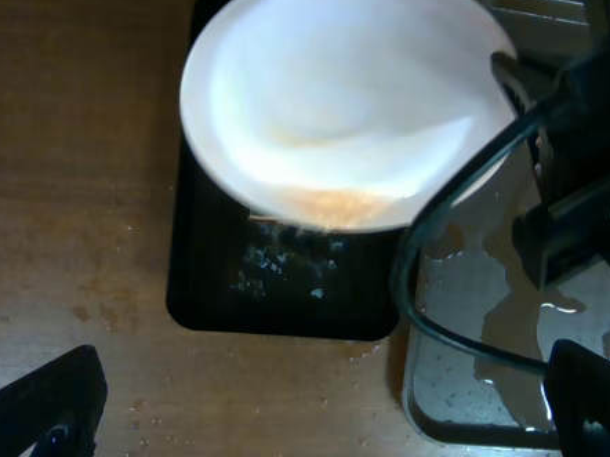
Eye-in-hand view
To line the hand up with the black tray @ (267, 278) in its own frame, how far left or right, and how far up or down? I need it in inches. It's 2.2 in to the left and 6.1 in down in the gripper's frame.
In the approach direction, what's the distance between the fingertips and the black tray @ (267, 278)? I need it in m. 0.256 m.
